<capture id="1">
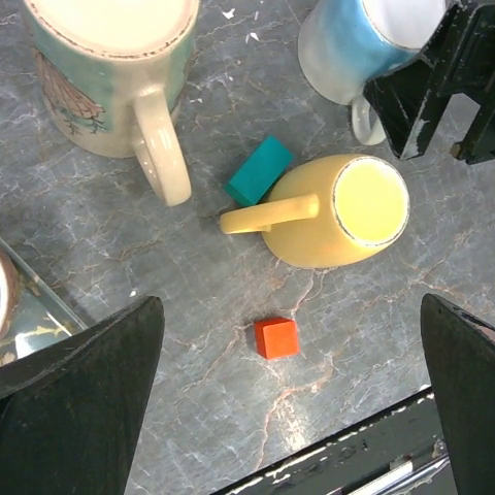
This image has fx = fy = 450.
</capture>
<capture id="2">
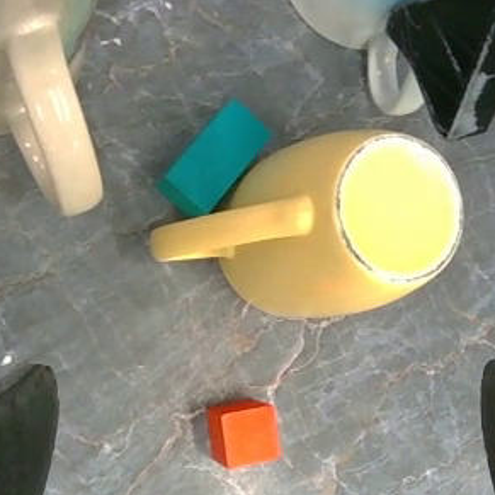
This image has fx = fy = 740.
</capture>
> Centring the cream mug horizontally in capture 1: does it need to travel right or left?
Left.
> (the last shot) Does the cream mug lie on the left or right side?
Right.
